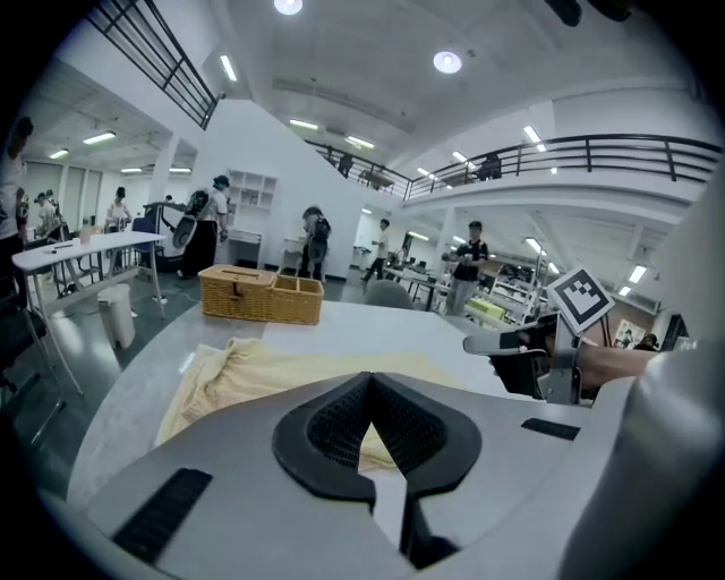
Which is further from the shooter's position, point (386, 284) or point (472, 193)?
point (472, 193)

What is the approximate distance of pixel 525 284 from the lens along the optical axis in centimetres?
201.9

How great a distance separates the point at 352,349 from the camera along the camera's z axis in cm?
38.9

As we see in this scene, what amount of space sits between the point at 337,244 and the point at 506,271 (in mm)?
3411

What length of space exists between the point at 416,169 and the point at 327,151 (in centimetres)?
426.7

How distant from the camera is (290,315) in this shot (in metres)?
0.408

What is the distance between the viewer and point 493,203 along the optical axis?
2486 mm

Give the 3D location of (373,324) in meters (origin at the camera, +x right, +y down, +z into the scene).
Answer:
(0.018, 0.117, 0.546)

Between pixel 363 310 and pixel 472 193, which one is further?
pixel 472 193

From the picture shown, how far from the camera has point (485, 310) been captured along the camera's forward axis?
11.077 feet

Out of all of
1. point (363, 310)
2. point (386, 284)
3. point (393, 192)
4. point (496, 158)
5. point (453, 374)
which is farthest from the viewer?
point (393, 192)

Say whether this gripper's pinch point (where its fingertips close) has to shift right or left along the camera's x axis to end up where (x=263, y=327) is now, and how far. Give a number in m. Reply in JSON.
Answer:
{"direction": "left", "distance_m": 0.254}

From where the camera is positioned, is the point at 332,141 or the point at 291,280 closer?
the point at 291,280

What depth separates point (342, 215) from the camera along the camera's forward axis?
12.157ft

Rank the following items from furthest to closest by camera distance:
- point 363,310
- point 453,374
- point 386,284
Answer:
point 386,284, point 363,310, point 453,374

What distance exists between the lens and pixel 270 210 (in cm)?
298.3

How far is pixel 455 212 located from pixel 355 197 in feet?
7.712

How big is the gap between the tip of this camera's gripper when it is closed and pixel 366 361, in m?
0.254

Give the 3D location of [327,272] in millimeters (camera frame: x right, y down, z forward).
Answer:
(-935, -376, 3949)

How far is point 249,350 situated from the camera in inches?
8.89

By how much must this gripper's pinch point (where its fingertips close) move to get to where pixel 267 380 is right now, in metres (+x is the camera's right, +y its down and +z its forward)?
(-0.144, 0.072, 0.088)

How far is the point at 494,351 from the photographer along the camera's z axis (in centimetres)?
17.8

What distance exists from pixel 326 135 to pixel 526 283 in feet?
28.832

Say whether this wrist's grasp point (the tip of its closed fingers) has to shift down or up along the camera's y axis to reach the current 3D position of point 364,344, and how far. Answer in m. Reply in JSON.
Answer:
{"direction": "down", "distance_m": 0.089}

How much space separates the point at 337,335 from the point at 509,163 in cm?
452.5

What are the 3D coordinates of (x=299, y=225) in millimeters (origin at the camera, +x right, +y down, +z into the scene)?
(-1454, -1334, 3396)

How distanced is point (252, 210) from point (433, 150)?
6407 millimetres
